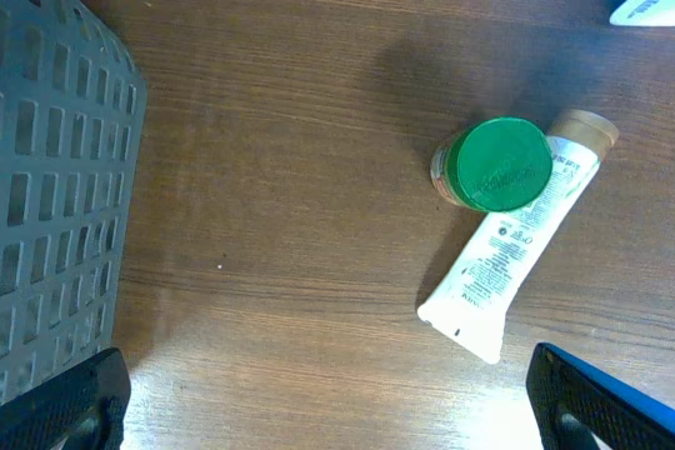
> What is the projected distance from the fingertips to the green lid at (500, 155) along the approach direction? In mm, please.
199mm
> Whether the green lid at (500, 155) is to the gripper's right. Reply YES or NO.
YES
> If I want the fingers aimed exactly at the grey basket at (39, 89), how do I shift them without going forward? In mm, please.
left 152mm, up 44mm
